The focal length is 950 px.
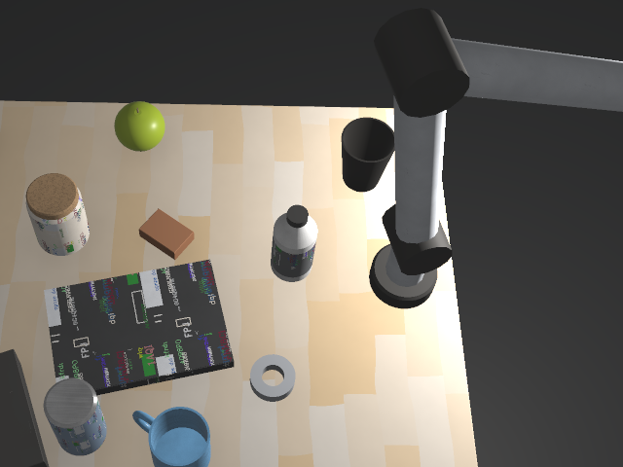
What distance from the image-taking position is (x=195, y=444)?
4.210 feet

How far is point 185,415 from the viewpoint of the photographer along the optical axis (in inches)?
49.28

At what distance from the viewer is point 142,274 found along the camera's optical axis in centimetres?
138.6

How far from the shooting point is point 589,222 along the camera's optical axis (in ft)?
8.56

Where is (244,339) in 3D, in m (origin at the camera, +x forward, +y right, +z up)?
(1.371, -0.097, -0.153)

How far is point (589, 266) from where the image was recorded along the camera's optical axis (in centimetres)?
253.7

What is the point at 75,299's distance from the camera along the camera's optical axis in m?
1.36

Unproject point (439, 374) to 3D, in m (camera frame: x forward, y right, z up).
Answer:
(1.368, 0.184, -0.203)

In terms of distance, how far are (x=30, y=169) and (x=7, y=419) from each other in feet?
1.42

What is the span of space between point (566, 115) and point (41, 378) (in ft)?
6.35

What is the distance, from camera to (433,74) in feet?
3.05

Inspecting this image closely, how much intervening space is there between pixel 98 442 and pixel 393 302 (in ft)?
1.52

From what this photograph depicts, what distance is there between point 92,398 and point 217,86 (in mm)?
1686

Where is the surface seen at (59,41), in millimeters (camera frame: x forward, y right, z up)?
(2782, -742, 567)

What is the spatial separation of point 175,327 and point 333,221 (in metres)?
0.31

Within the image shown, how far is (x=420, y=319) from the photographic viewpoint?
1409 mm

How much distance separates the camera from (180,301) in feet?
4.49
